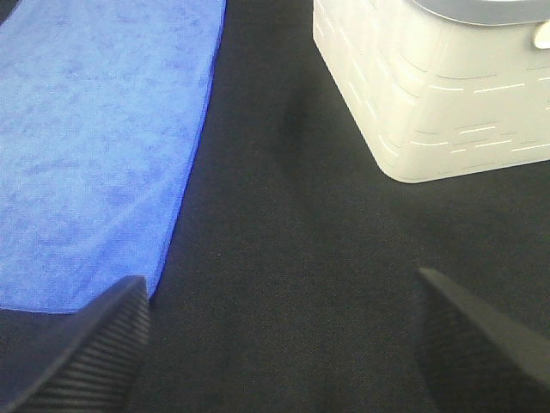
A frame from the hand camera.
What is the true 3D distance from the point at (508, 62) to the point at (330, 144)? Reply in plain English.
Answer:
I'd say 18.8 centimetres.
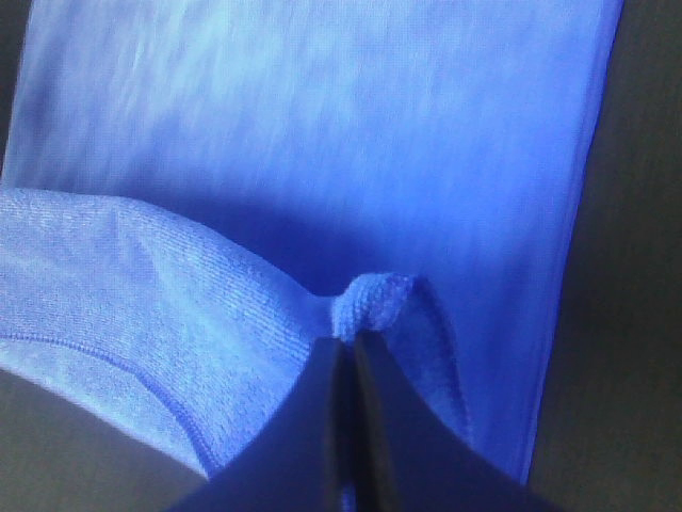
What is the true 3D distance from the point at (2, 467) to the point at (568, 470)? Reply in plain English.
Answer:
I'd say 30.5 centimetres.
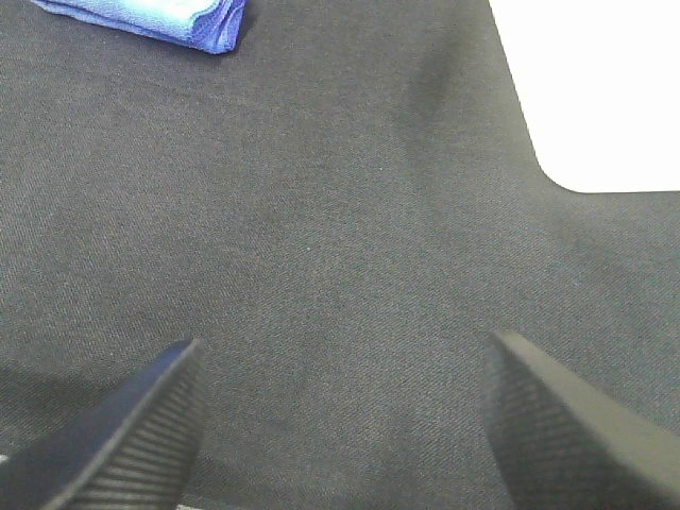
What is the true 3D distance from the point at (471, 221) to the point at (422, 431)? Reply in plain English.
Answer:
I'd say 14.8 centimetres.
